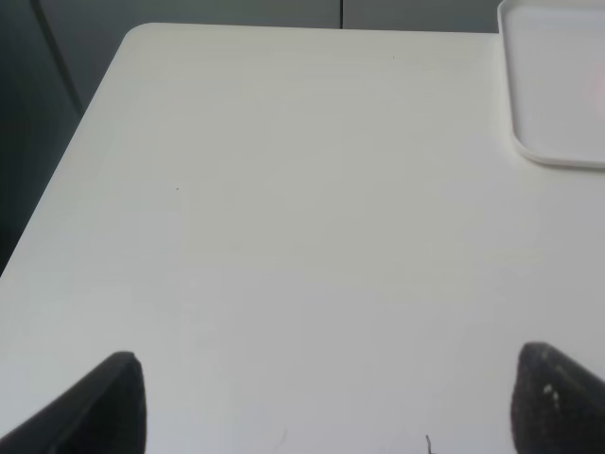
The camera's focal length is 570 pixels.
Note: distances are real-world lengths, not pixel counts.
From the point at (301,210) to the point at (381,263) it is 85 mm.
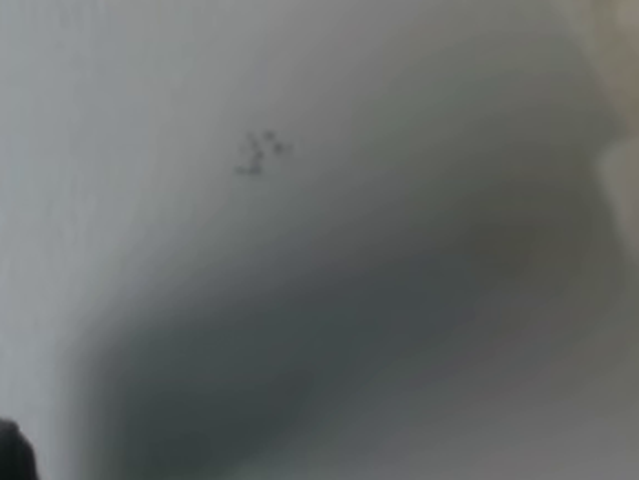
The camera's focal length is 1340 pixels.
From the point at (348,253) to the point at (328,67) it is 17 mm.
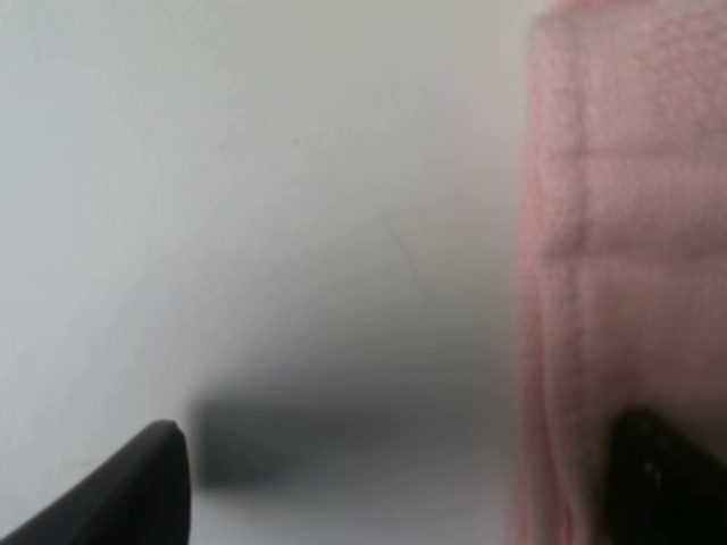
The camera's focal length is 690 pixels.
From the point at (97,480) to the point at (193,159) it is 50 mm.
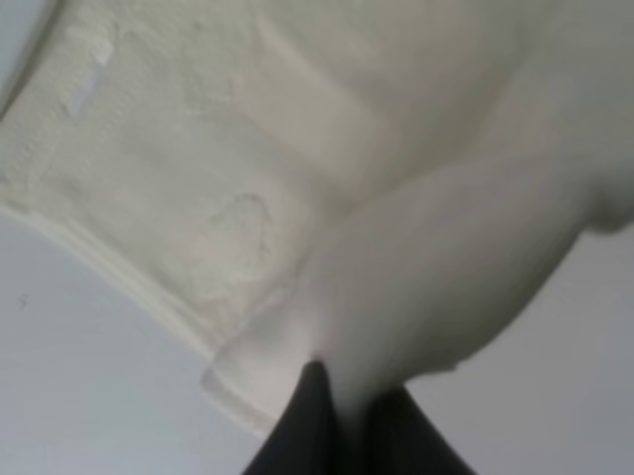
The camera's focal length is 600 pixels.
From the point at (293,427) to the point at (234,19) it is 158 mm.
